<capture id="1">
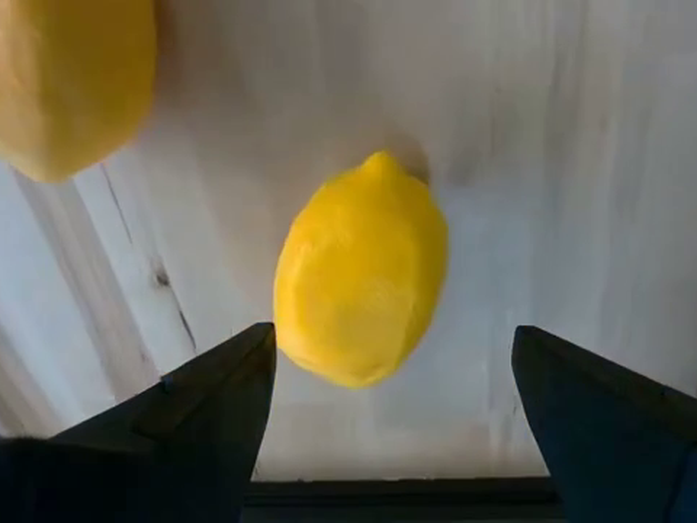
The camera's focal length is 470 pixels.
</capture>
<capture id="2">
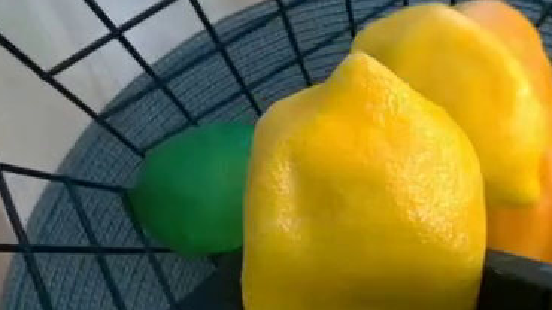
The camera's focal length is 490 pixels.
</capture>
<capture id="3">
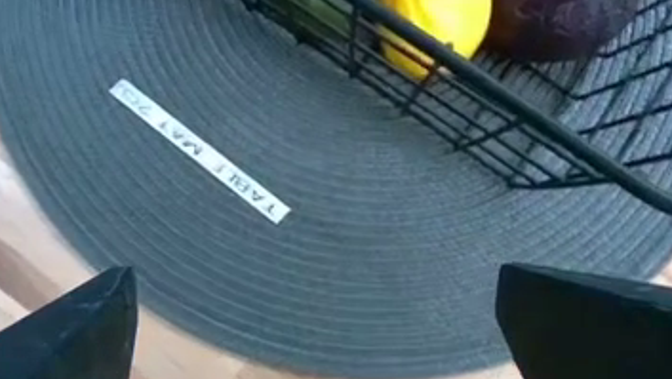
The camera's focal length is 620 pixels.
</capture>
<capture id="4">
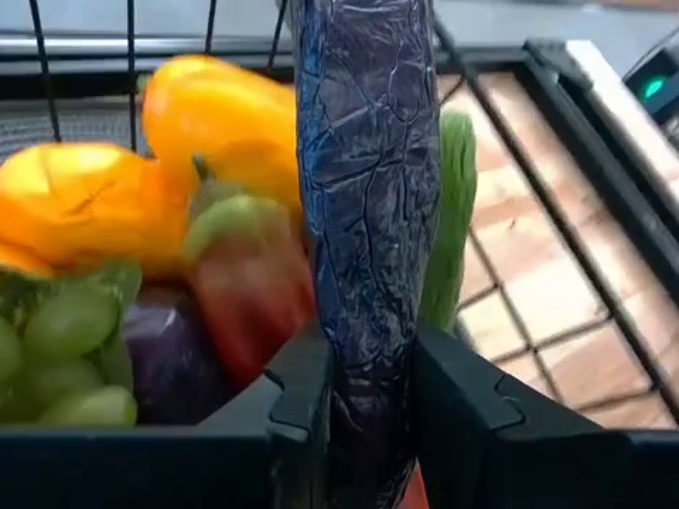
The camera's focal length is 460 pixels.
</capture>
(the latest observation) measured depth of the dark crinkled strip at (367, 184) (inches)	3
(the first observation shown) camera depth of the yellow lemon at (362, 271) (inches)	4
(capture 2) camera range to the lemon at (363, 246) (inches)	3
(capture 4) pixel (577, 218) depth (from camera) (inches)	15
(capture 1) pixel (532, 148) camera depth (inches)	5
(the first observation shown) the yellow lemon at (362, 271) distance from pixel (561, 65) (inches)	3
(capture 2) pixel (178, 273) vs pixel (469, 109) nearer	pixel (469, 109)
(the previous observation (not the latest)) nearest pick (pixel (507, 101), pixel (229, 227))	pixel (507, 101)
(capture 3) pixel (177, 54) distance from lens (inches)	11
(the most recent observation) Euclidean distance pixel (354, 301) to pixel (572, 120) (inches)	17
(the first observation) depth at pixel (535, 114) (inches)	5
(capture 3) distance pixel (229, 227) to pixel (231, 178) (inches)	1
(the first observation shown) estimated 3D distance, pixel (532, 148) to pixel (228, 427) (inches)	4
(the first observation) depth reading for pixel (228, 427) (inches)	3
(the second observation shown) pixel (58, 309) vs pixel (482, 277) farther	pixel (58, 309)
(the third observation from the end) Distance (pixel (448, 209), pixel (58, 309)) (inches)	8
